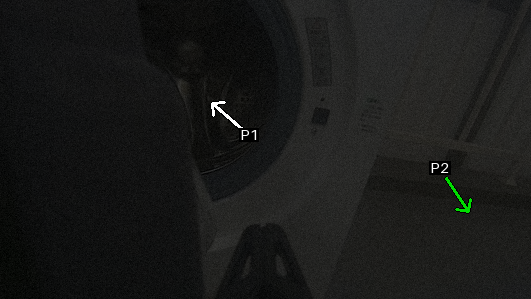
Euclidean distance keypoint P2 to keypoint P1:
1139 millimetres
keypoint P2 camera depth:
1292 millimetres
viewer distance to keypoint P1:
733 millimetres
